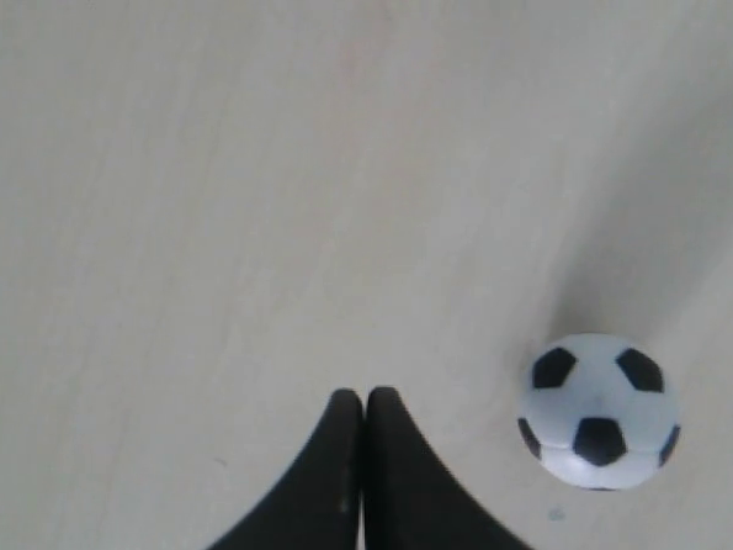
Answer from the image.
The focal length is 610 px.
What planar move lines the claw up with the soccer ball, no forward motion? right 4.6 centimetres and up 0.3 centimetres
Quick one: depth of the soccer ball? approximately 12.1 centimetres
